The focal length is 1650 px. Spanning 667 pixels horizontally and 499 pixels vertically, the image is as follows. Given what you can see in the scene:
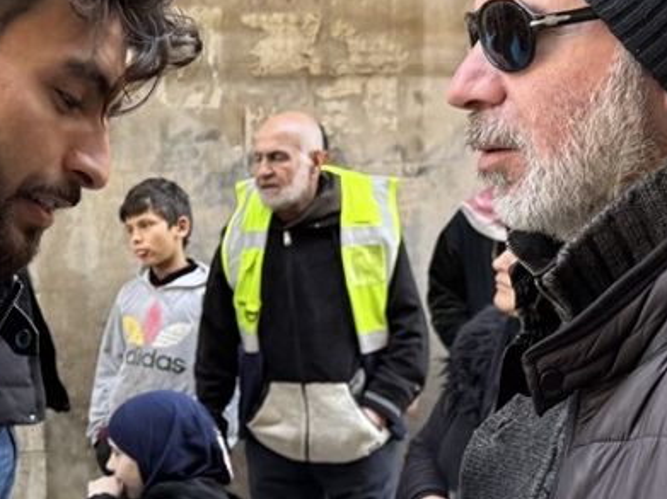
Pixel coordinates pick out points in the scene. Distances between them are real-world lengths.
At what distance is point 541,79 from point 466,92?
0.10m

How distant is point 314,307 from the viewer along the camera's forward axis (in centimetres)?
613

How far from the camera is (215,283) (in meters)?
6.24

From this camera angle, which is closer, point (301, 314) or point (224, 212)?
point (301, 314)

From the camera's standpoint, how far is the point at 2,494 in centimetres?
574

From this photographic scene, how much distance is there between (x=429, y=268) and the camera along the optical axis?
288 inches

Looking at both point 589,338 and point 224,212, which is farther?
point 224,212

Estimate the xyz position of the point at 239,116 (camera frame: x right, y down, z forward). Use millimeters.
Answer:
(-421, -588, 7401)

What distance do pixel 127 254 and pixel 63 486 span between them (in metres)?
1.06

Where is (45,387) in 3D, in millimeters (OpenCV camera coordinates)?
(-1060, 506, 6005)

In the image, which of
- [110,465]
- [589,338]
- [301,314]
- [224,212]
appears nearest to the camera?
[589,338]

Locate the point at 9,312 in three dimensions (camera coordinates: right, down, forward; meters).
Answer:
(-0.38, 0.07, 1.91)

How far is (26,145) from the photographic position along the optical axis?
5.65ft

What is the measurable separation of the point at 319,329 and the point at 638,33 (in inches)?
174

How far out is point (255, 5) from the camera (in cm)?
740

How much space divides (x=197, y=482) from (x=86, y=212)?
10.2 ft

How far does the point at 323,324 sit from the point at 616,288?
14.5 ft

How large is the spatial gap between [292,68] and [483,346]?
294cm

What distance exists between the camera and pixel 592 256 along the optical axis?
1758 mm

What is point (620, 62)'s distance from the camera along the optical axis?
1754 millimetres

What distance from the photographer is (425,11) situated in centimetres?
764

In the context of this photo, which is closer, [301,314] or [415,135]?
[301,314]

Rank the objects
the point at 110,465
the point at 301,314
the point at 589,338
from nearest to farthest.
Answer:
1. the point at 589,338
2. the point at 110,465
3. the point at 301,314
